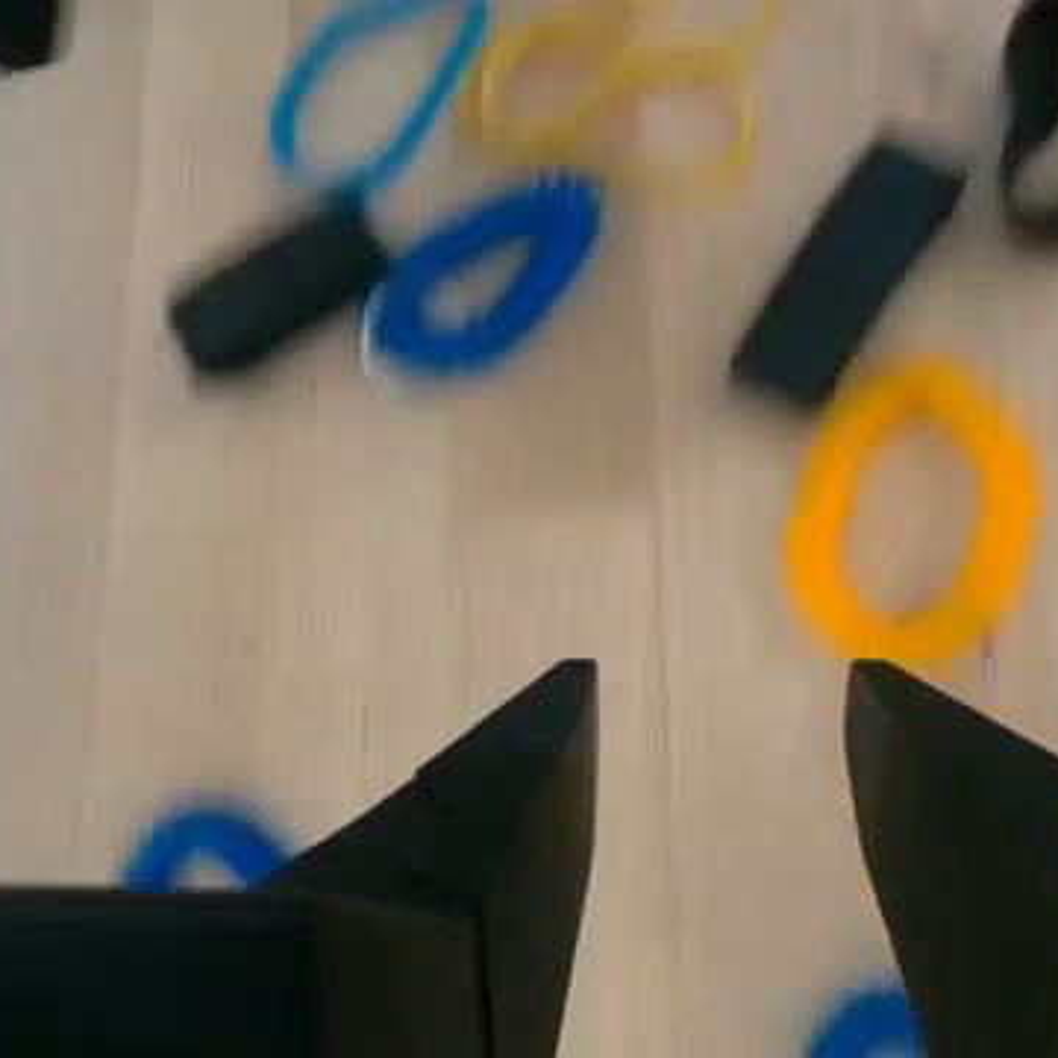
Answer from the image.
Operator: Is the breadth of the black block at pixel column 847, row 265 smaller than 4.2 centimeters?
Robot: Yes.
Operator: What's your best estimate of how long the black block at pixel column 847, row 265 is, in centimetres? Answer in a sentence.
Robot: Measured along its longest side, the black block at pixel column 847, row 265 is about 5 centimeters.
Operator: Of the two, the black block at pixel column 847, row 265 and the blue coil at pixel column 483, row 277, which one is farther back? Answer in a sentence.
Robot: In this photo, of the black block at pixel column 847, row 265 and the blue coil at pixel column 483, row 277, the more distant one is the blue coil.
